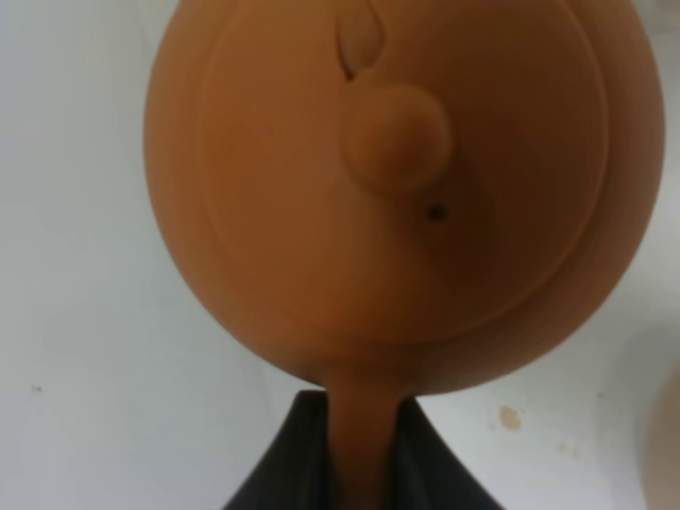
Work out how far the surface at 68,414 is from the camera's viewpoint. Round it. 12in.
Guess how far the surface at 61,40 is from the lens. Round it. 11in.
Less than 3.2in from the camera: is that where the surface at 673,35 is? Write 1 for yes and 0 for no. 0
